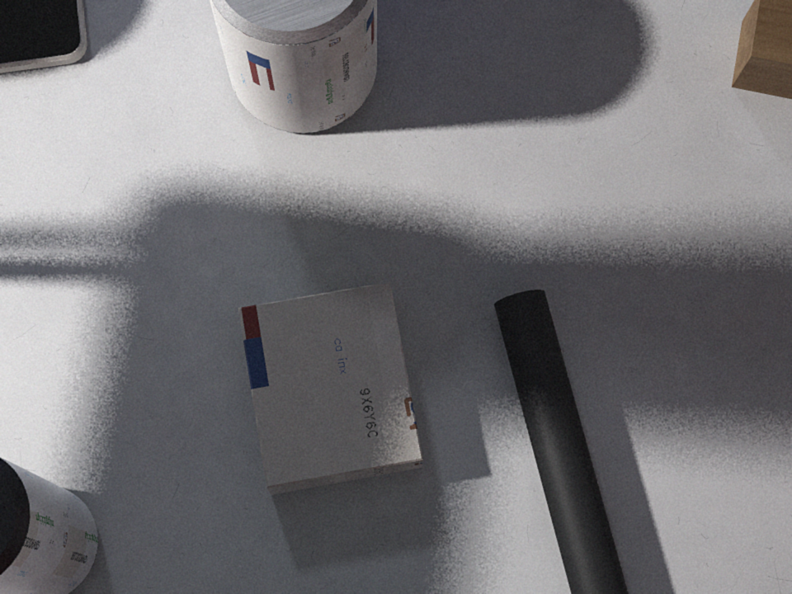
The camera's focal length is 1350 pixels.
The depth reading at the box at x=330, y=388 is 61 cm.
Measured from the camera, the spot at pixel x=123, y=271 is 65 cm away.
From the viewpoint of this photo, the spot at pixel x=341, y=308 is 62 cm away.
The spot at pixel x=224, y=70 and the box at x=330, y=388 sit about 18 cm from each other.
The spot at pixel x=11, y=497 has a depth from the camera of 49 cm.
